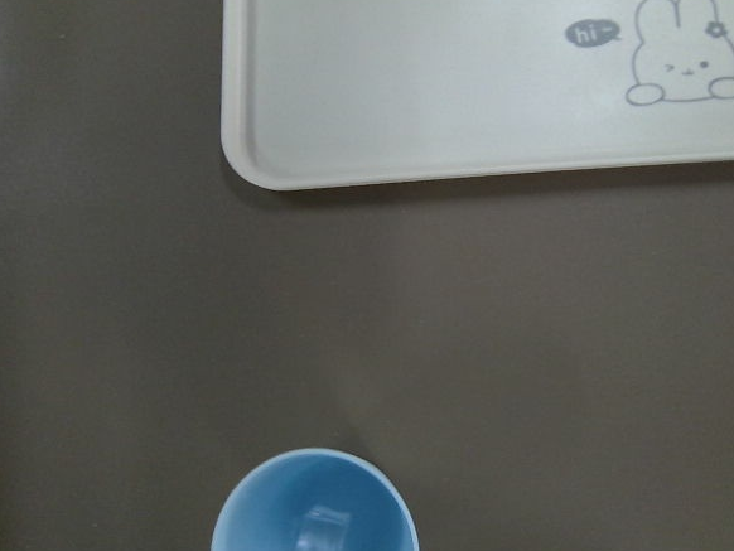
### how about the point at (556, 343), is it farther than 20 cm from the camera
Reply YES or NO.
YES.

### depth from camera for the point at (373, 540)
28.3 cm.

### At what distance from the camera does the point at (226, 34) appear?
34.0 cm.

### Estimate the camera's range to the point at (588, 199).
30.1 cm.

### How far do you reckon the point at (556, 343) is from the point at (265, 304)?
15.4 cm.

